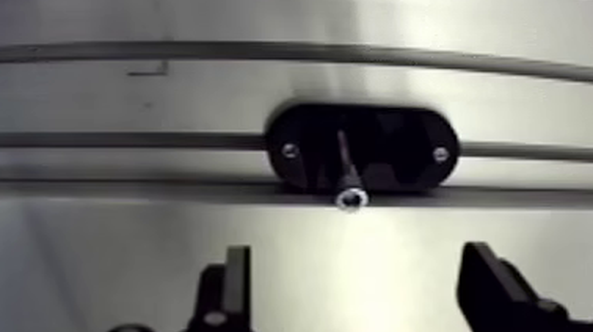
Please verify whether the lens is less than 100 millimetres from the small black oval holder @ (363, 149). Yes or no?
No

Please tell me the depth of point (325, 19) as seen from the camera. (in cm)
Roughly 29.6 centimetres.

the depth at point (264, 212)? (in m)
The camera is 0.324 metres from point (264, 212).

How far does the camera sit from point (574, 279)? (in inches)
About 14.2 inches.

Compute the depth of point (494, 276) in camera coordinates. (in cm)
I'd say 15.1 centimetres.

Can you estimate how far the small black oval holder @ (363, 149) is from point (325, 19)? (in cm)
It comes to 6.8 centimetres.

